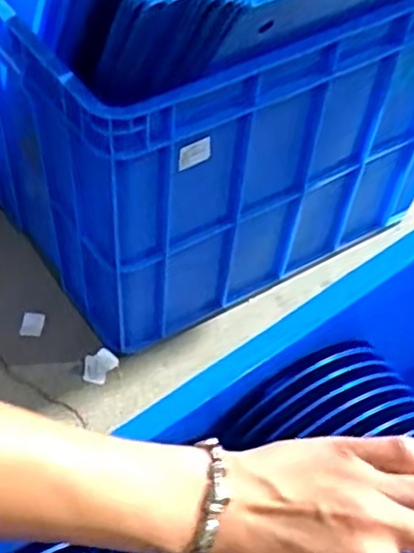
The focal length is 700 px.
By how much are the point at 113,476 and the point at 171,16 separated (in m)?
0.49

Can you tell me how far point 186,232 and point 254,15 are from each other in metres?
0.28

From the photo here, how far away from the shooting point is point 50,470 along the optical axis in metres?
0.31

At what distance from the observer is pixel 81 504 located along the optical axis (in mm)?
311

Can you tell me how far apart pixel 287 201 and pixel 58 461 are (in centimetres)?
70.7

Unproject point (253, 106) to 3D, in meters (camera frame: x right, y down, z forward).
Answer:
(0.048, -0.177, 0.814)

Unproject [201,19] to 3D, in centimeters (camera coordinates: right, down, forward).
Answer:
(-0.9, -23.0, 70.2)

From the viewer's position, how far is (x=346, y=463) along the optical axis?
1.131 ft

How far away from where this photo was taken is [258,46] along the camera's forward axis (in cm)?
74.1

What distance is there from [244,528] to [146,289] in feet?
2.01

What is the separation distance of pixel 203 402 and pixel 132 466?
10.6 centimetres

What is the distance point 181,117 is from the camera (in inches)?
29.61

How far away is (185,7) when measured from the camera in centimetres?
68.3

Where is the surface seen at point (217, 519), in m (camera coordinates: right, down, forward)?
(0.006, 0.118, 0.325)

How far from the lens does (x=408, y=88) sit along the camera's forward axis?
97.8cm

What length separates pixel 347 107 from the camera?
926 millimetres

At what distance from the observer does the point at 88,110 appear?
728mm
